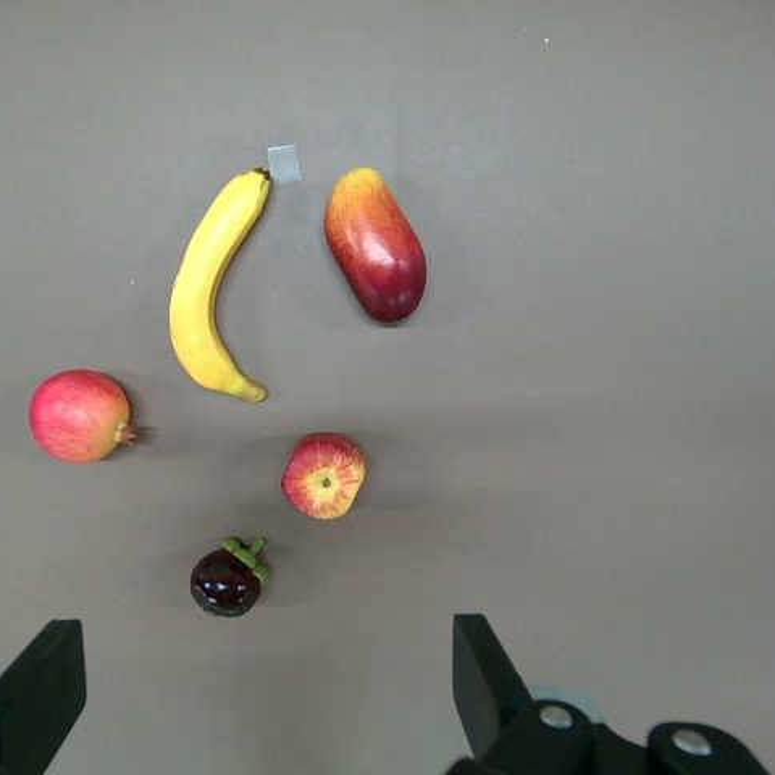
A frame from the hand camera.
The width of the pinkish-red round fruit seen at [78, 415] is 3.0 inches.
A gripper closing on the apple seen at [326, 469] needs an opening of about 2.3 inches.
